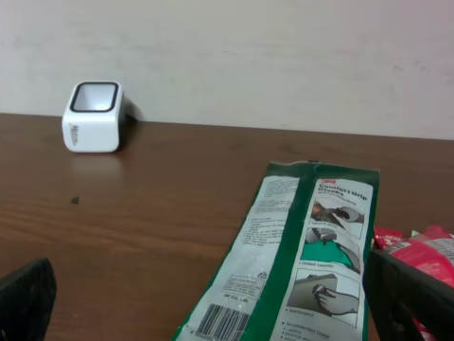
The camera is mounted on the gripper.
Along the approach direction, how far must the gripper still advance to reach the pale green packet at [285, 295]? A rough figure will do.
approximately 11 cm
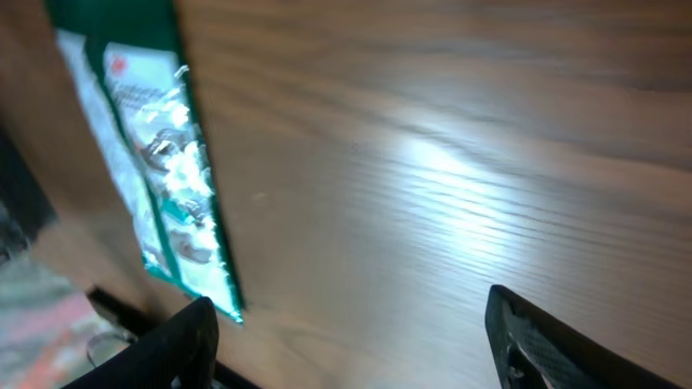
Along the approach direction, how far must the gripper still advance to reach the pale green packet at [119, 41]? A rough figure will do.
approximately 17 cm
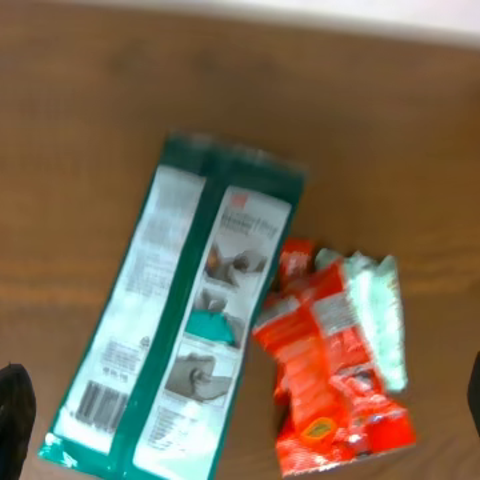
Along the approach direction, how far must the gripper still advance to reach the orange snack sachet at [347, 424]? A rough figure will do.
approximately 19 cm
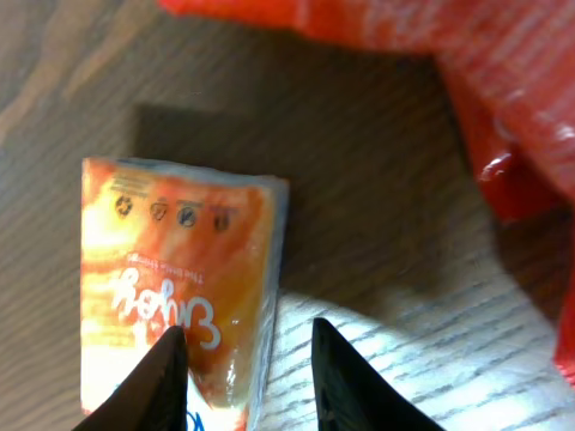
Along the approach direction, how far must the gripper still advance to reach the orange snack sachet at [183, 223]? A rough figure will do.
approximately 1 cm
